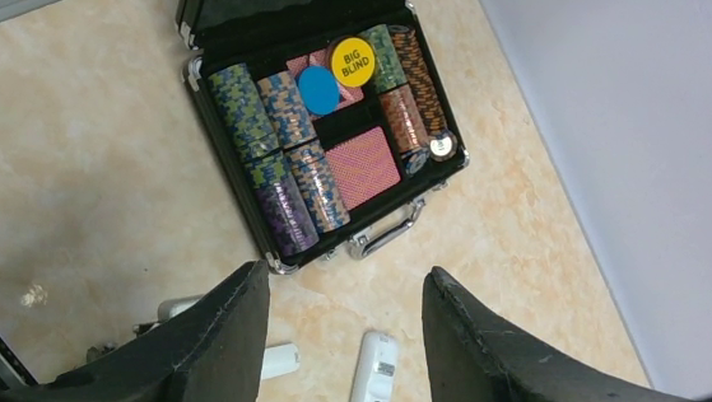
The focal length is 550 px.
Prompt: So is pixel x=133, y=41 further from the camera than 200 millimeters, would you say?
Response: yes

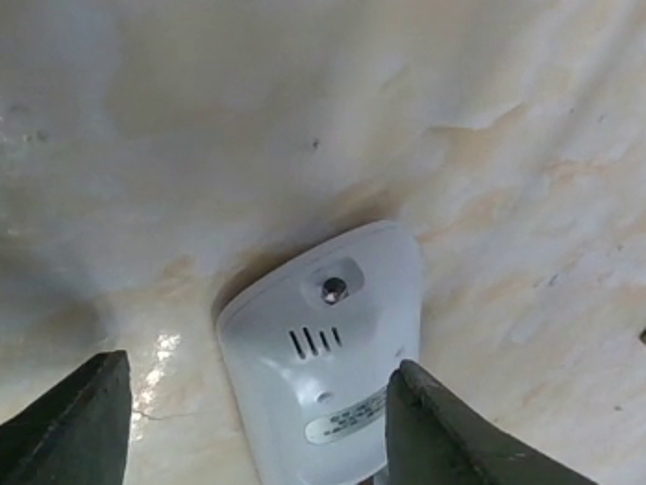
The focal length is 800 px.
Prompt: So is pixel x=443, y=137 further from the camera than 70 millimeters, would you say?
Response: yes

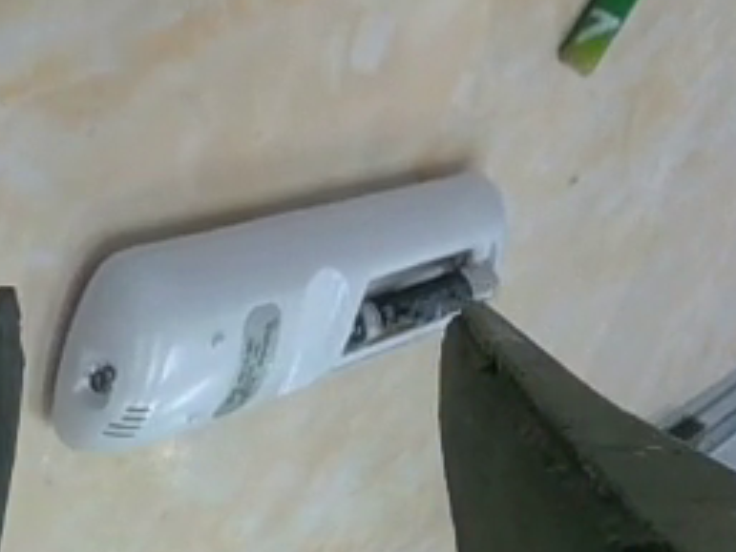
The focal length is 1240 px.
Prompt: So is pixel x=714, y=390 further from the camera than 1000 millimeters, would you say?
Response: no

